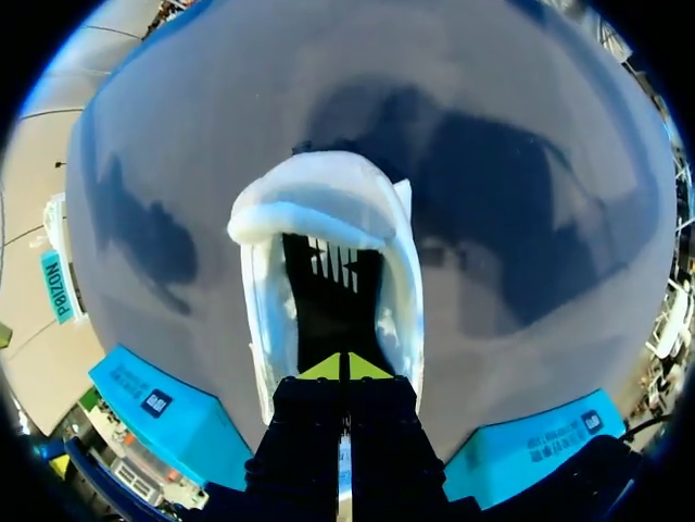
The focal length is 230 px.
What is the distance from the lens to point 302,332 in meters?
0.154

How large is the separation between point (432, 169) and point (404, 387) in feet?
0.477

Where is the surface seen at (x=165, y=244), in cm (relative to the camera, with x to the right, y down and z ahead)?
(-21.1, -2.6, 20.8)

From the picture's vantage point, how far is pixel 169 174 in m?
0.181

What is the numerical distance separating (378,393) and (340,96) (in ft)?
0.624

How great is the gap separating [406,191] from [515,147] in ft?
0.357

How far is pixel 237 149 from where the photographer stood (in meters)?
0.165

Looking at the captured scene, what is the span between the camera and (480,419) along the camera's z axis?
22.7cm

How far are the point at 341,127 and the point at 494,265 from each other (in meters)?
0.166

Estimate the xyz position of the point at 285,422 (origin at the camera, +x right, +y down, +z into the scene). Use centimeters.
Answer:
(-2.0, 5.1, 6.1)

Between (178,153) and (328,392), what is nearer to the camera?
(328,392)

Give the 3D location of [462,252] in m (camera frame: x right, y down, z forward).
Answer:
(0.093, -0.011, 0.166)

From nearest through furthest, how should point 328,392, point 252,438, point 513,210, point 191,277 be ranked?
point 328,392 < point 513,210 < point 191,277 < point 252,438

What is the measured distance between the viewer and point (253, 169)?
16.9 centimetres

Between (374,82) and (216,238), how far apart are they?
0.195 metres

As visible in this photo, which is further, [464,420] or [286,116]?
[464,420]

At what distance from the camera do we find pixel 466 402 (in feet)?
0.715

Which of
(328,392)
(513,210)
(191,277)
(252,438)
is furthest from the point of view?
(252,438)

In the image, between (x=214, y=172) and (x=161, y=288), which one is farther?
(x=161, y=288)

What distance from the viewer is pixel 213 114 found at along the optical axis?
0.512ft

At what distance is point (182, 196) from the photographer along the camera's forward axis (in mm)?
186

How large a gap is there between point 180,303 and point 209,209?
0.443ft

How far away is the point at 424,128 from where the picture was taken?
0.141 meters
